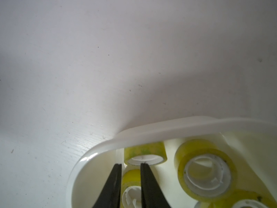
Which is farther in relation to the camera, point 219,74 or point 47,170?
point 47,170

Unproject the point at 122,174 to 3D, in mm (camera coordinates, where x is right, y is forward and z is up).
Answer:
(-20, 145, -81)

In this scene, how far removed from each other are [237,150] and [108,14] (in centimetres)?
19.5

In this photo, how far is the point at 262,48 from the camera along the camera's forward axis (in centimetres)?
12.1

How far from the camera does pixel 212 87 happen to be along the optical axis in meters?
0.13

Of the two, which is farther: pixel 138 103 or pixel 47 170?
pixel 47 170

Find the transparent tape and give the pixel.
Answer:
(131,177)

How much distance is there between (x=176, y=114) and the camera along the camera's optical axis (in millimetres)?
135

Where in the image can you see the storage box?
[161, 129]

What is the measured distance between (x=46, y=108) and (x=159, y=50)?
16.2 centimetres

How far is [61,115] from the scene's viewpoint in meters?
0.15

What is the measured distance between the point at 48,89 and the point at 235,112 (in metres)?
0.22

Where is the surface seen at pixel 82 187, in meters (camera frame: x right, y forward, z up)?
(-0.047, 0.096, -0.066)

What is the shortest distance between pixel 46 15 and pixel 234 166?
9.61 inches

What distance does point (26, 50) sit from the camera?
142 mm

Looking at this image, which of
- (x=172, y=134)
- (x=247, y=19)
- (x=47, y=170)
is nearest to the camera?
(x=172, y=134)

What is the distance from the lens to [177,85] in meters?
0.13

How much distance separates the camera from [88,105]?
14.3cm

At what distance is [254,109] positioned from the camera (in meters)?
0.13
